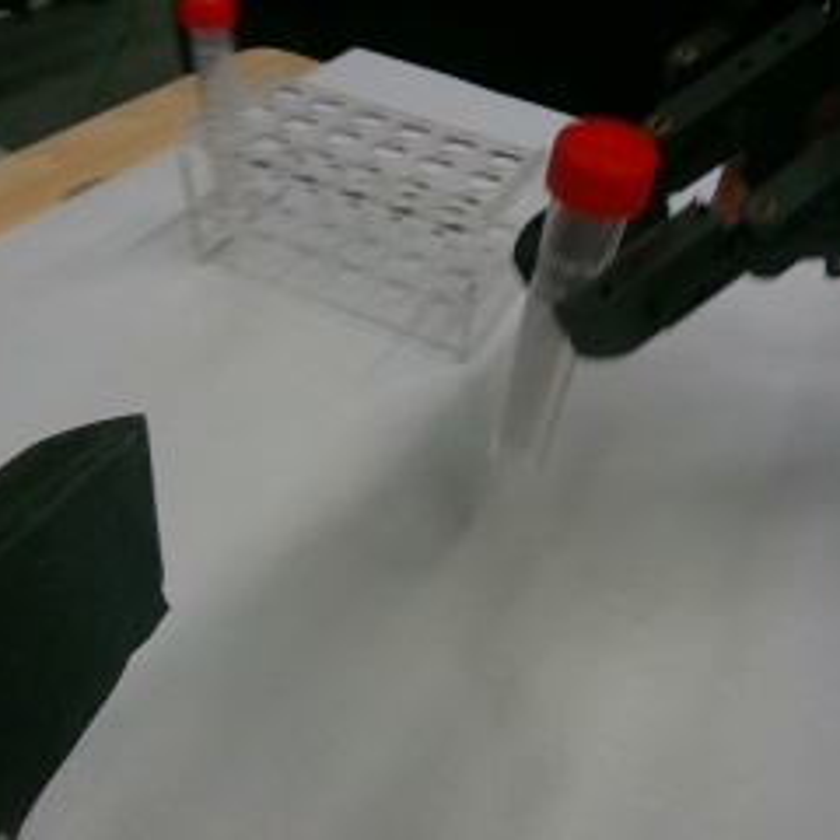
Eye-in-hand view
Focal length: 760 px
In this image, is the red cap @ (x=607, y=155) narrower than 1cm?
1) No 2) Yes
1) No
How far does the camera sit from the red cap @ (x=607, y=155)?
1) 14.9cm 2) 9.7cm 3) 34.8cm 4) 22.8cm
1) 14.9cm
